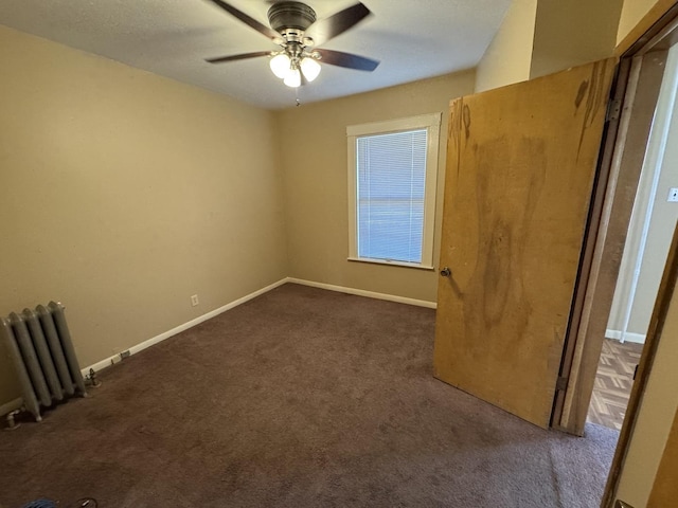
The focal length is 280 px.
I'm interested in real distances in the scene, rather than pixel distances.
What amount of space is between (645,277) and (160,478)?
150 inches

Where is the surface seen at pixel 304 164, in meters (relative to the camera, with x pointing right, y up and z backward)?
(-0.47, 1.23, -3.87)

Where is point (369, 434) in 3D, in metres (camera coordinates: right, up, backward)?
(0.18, -1.09, -1.69)

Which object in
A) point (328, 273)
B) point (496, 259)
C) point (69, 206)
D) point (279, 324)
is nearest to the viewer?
point (496, 259)

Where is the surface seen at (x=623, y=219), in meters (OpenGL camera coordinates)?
(1.40, 0.17, -1.39)

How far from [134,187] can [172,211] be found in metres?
0.38

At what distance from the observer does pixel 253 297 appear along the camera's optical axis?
3.82 meters

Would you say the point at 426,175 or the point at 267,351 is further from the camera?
the point at 426,175

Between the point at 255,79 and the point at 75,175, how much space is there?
1.71m

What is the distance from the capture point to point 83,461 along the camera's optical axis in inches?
61.3

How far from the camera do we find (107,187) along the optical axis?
2.33 metres

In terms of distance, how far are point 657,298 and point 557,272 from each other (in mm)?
906

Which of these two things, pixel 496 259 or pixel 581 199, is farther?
pixel 496 259

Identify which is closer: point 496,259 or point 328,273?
point 496,259

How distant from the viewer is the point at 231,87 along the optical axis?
291 centimetres

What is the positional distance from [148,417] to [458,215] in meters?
2.44

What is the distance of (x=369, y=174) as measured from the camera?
3.45 m

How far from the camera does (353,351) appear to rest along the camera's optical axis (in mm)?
2541

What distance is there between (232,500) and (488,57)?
131 inches

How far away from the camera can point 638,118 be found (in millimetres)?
1290

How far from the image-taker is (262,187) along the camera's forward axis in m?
3.81

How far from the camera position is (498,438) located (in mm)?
1640

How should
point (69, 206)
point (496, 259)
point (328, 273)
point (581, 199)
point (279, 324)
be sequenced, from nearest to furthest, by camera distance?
point (581, 199)
point (496, 259)
point (69, 206)
point (279, 324)
point (328, 273)
